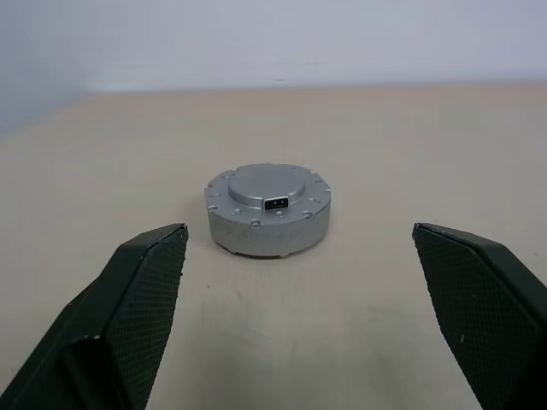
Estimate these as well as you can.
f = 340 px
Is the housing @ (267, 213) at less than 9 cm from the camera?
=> no
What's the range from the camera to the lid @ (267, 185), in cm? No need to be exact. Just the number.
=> 22
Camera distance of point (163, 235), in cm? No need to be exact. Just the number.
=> 8
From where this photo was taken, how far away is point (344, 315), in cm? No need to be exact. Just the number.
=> 17
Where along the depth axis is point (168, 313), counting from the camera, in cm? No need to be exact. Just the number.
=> 8
